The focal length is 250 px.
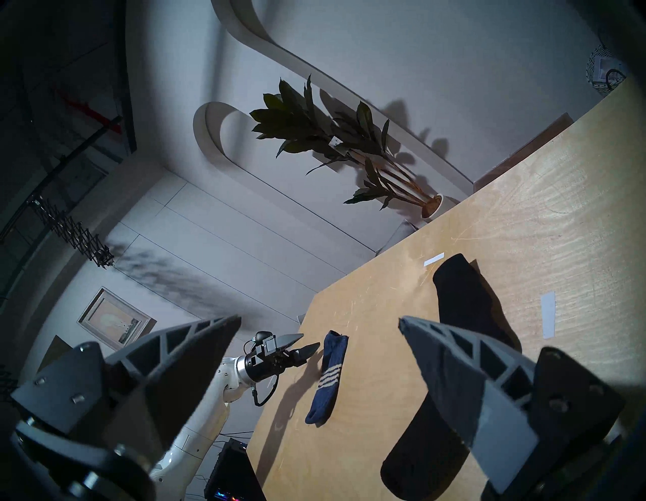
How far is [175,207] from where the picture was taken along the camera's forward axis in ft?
8.30

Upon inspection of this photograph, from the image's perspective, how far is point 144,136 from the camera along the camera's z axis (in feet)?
7.83

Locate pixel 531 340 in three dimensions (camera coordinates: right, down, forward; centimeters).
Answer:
(19.1, 8.2, 19.1)

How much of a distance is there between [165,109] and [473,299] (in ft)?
8.88

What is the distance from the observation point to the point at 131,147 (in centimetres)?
251.2

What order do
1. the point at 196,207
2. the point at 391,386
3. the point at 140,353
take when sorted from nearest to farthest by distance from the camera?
the point at 140,353
the point at 391,386
the point at 196,207

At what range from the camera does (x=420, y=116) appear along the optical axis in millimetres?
1522

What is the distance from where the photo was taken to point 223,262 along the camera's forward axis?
2.52 meters

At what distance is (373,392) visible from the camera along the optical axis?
1.166 feet

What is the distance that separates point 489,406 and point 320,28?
1.87 m

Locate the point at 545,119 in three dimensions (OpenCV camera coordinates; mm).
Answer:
(1358, -780, 1172)

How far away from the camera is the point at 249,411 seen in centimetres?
207.0

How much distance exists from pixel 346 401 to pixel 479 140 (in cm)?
176.3

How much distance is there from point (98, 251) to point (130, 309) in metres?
0.76

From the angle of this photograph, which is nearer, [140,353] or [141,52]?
[140,353]

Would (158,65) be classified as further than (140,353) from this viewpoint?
Yes

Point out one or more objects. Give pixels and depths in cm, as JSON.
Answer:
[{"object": "longer black sock", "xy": [465, 304], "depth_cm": 27.3}, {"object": "navy-blue ankle sock", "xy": [328, 378], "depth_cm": 50.1}]

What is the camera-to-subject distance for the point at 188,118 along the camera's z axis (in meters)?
2.01
